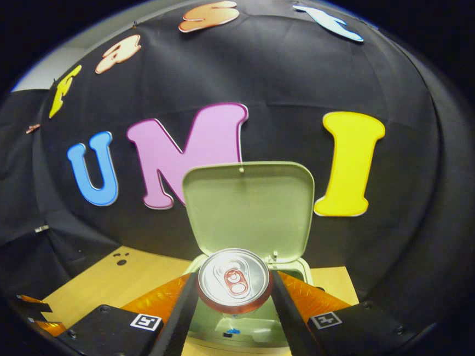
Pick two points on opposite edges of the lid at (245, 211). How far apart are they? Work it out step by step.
Actual size ≈ 19.7 cm
Endpoints: (187, 211), (312, 211)
Apparent size = 312 − 187 = 125 px
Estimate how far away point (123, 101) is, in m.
0.36
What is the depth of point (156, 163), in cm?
43.7
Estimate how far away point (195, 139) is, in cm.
38.7
